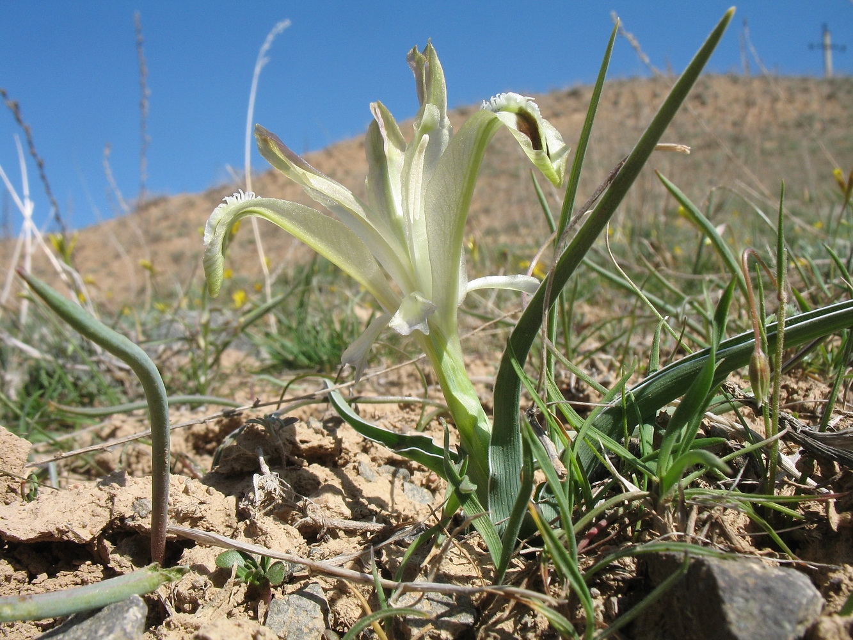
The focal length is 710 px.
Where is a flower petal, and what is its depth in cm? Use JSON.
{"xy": [304, 232], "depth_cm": 18.0}
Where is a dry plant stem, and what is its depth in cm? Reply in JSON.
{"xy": [363, 577], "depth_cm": 16.2}
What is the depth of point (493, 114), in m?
0.161
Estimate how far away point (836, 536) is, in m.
0.165
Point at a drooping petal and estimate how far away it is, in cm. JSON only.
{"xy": [464, 182], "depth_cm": 17.1}
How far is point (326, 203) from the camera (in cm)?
18.7
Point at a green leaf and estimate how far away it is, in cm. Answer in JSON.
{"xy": [557, 283], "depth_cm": 15.0}
